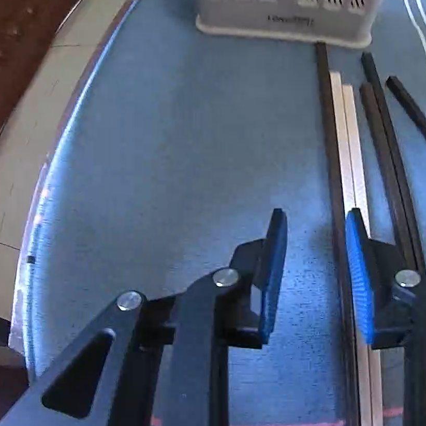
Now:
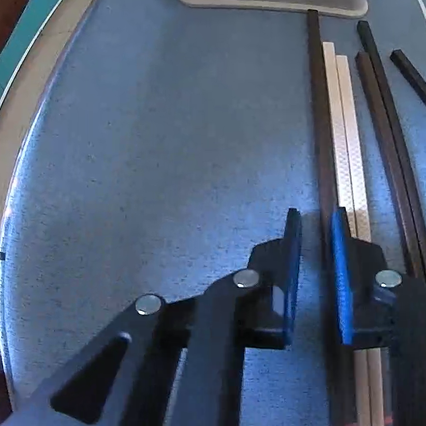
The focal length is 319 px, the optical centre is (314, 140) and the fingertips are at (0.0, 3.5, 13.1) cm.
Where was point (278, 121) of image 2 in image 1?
[288, 145]
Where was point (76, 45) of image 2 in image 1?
[102, 68]
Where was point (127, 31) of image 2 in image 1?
[147, 55]
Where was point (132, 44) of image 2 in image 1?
[152, 67]
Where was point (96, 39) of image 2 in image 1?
[119, 61]
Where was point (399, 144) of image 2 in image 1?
[397, 165]
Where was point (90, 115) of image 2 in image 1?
[116, 133]
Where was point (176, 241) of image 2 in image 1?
[198, 250]
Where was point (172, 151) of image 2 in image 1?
[190, 169]
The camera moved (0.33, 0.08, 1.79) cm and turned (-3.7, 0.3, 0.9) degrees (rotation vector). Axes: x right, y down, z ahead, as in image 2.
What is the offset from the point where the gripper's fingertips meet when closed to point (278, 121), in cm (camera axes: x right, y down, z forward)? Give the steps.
In image 1: (288, 145)
Lens distortion: small
With the camera's turn undone = (288, 145) rotated by (3.7, -0.3, -0.9) degrees = (286, 125)
Disparity in x = 286 − 278 = 8 px, too small to triangulate
Depth ≈ 15.5 cm
Right of the camera = (x − centre x) × depth ÷ focal length = (278 − 314) × 15.5 ÷ 319 = -1.7 cm
Down from the camera = (y − centre y) × depth ÷ focal length = (121 − 140) × 15.5 ÷ 319 = -0.9 cm
Offset = (right, down, depth) − fingertips = (-1.7, -0.9, 15.5) − (0.0, 3.5, 13.1) = (-1.7, -4.4, 2.4) cm
Between the fingers? no
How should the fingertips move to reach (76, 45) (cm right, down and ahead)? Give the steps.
In image 1: (102, 68)
Lens distortion: too large to triangulate
Depth ≈ 13.0 cm
Right of the camera ≈ -12.7 cm
Down from the camera ≈ -5.1 cm
Offset = (right, down, depth) − fingertips = (-12.7, -5.1, 13.0) − (0.0, 3.5, 13.1) = (-12.7, -8.6, -0.1) cm
Between the fingers? no
